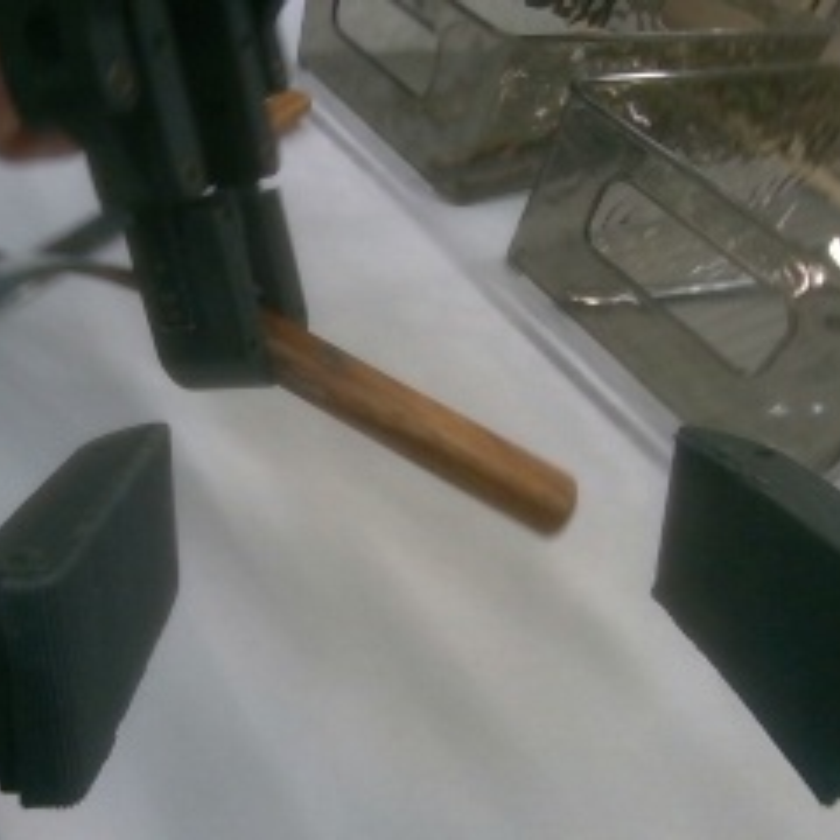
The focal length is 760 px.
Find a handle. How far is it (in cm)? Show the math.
Pixel: (421, 432)
Edge pixels: (268, 344), (571, 512)
Apparent span = √((571 − 268)² + (512 − 344)²) = 346 px
Physical span ≈ 7.5 cm
Depth = focal length × physical span / apparent span = 760 × 7.5 / 346 = 16.5 cm
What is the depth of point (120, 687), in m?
0.080
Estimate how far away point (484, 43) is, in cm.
30.1
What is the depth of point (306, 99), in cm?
36.3
